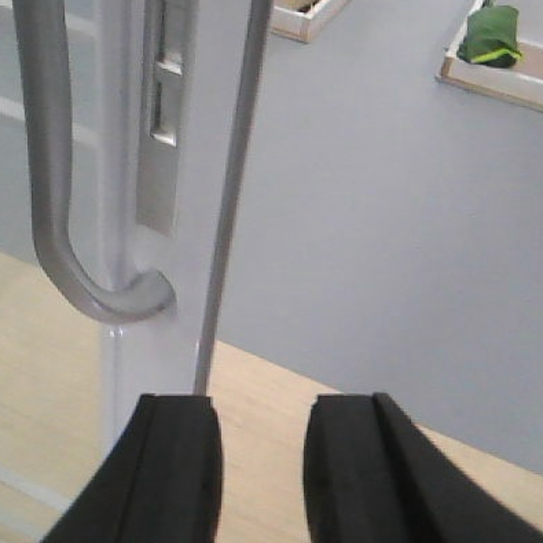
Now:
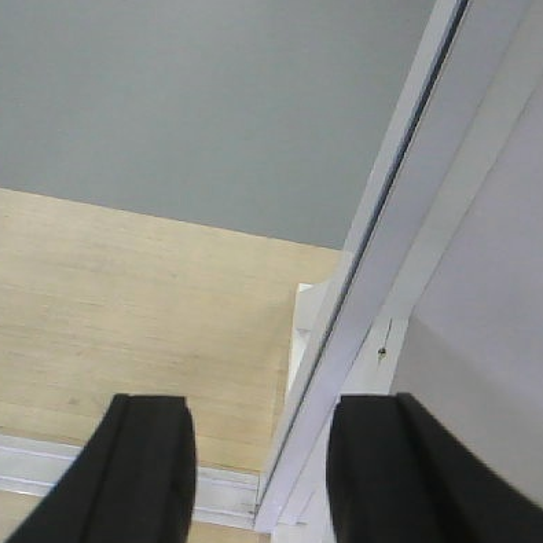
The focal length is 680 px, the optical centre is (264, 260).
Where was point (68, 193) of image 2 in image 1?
[228, 336]
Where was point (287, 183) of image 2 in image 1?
[455, 367]
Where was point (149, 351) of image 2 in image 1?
[280, 537]
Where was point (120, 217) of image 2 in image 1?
[275, 374]
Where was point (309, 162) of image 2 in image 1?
[482, 347]
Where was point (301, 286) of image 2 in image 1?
hidden
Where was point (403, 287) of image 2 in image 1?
out of view
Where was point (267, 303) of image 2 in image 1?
hidden
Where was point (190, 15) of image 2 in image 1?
[376, 174]
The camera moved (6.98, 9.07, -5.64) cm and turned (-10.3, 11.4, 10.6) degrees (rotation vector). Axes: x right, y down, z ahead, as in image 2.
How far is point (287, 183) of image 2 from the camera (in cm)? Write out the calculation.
In image 1: (455, 367)
Lens distortion: small
Corrected for the turn = (455, 367) rotated by (10.3, -11.4, -10.6) degrees = (319, 220)
Shift in y = 220 - 183 = 37 px
Pixels from centre = 220 - 260 = -40 px
Depth = (focal length * move down - pixels from centre * move ahead) / shift = (680 * 9.07 - (-40) * (-5.64)) / 37 = (6167.6 - 225.6) / 37 = 5942 / 37 = 160.6 cm
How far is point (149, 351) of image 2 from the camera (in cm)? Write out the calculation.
In image 1: (280, 537)
Lens distortion: small
Corrected for the turn = (280, 537) rotated by (10.3, -11.4, -10.6) degrees = (185, 410)
Shift in y = 410 - 351 = 59 px
Pixels from centre = 410 - 260 = 150 px
Depth = (focal length * move down - pixels from centre * move ahead) / shift = (680 * 9.07 - 150 * (-5.64)) / 59 = (6167.6 - (-846)) / 59 = 7013.6 / 59 = 118.9 cm
